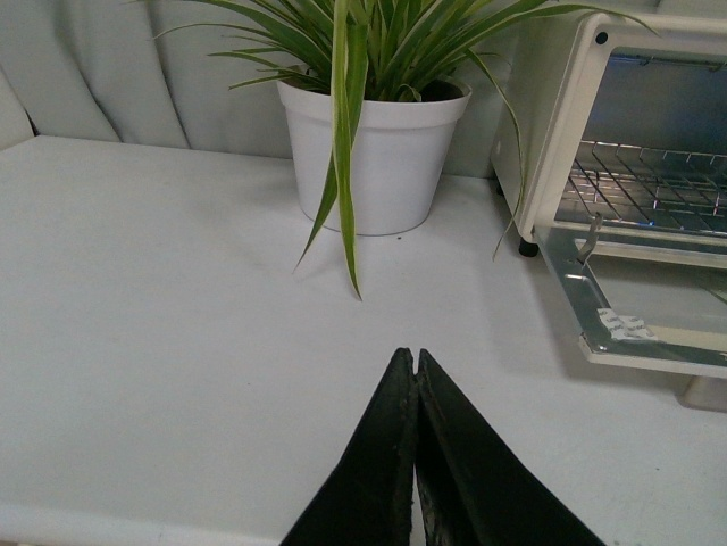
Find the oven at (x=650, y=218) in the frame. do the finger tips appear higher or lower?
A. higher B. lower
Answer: B
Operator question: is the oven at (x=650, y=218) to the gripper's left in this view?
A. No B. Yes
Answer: A
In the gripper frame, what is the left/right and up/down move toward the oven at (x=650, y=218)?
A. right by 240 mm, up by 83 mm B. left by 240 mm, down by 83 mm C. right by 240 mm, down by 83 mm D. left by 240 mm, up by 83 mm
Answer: C
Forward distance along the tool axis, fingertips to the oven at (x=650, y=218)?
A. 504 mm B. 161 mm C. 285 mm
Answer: C
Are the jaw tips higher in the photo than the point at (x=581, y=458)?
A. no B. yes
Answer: B
